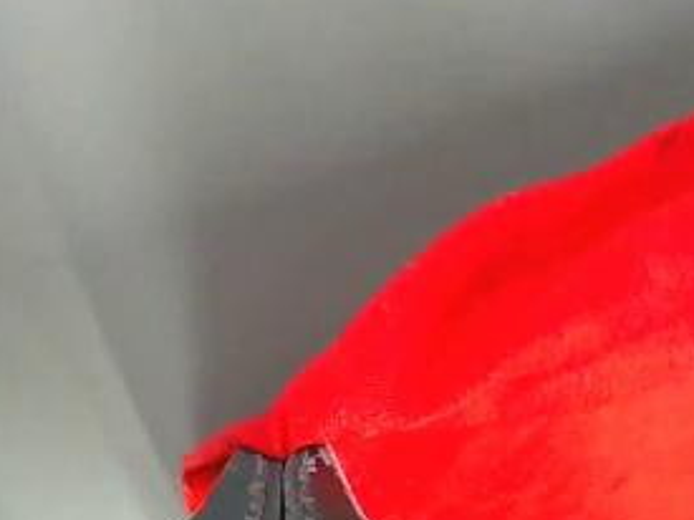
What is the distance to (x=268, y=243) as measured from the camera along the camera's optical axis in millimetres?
319

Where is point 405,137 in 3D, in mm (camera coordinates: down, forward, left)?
(-40, 336, -19)

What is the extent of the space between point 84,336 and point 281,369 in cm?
6.4

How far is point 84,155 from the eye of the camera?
30.1 centimetres

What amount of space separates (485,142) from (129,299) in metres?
0.133

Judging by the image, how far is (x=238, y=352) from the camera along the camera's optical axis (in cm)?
31.4

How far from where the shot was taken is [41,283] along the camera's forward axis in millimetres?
294

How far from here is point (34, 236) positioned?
294 millimetres

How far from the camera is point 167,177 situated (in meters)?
0.309

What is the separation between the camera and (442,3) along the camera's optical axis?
0.343 meters

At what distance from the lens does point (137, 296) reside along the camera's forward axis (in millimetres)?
304

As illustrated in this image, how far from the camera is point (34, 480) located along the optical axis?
0.952 feet

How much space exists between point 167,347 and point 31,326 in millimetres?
42

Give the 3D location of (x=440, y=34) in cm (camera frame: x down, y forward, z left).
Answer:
(-7.6, 34.2, -3.1)

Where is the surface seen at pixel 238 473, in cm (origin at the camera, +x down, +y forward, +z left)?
(2.7, 12.2, 1.4)
